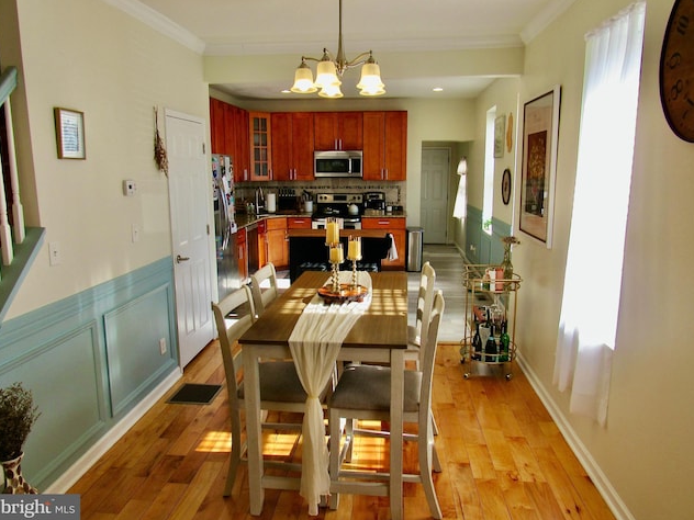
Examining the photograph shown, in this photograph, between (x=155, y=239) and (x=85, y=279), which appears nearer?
(x=85, y=279)

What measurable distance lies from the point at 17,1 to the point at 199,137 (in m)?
2.05

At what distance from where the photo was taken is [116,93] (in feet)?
9.72

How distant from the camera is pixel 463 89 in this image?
6.70m

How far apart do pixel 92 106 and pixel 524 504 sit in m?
3.02

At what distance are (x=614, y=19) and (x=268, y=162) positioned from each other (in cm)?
588

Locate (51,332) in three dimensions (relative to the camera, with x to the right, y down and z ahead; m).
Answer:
(-1.41, 0.35, 2.37)

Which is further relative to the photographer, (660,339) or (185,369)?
(185,369)

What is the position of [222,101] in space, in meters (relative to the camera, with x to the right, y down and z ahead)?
(-1.61, -2.05, 6.42)

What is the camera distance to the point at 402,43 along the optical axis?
13.3 feet

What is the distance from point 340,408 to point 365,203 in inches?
231

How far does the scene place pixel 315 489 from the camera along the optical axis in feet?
7.25

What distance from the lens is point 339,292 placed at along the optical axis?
2.84 m

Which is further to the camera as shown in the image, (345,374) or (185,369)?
(185,369)

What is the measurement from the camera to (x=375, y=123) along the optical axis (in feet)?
24.3

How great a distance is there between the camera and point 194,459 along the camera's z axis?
2745mm

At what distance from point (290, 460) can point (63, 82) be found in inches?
90.2

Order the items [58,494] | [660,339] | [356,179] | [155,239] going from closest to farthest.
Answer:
[660,339], [58,494], [155,239], [356,179]

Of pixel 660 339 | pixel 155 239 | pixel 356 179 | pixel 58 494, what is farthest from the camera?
pixel 356 179

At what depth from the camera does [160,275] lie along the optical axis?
352 cm

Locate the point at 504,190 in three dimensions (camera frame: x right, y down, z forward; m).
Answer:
(1.64, -0.73, 5.17)

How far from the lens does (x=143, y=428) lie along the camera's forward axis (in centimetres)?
307

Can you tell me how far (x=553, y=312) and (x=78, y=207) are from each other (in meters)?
2.87
